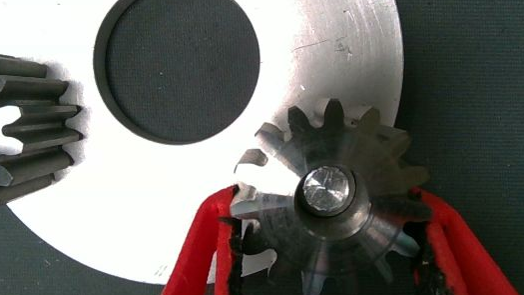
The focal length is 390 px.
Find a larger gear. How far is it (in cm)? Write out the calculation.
Location: (334, 255)
Opposite edges: (245, 242), (402, 163)
Size in pixels = sqrt((402 - 245)^2 + (242 - 163)^2) = 176 px
True size: about 3.8 cm
Depth = focal length * true size / size in pixels = 390 * 3.8 / 176 = 8.4 cm
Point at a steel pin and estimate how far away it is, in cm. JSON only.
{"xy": [324, 189], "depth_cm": 7.9}
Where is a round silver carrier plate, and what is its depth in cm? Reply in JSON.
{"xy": [337, 10], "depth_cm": 11.5}
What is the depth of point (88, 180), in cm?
11.8
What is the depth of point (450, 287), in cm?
6.9
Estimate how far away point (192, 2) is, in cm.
12.6
